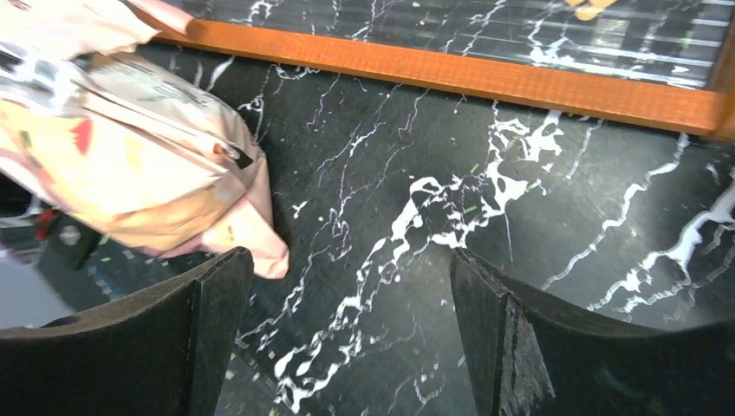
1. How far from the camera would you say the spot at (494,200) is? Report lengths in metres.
0.241 metres
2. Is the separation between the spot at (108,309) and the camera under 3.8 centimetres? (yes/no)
No
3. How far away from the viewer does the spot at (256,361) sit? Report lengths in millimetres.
313 millimetres
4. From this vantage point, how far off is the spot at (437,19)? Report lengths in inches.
9.7 inches
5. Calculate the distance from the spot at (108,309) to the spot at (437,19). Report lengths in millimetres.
242 millimetres
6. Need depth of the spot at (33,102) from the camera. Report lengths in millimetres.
150 millimetres
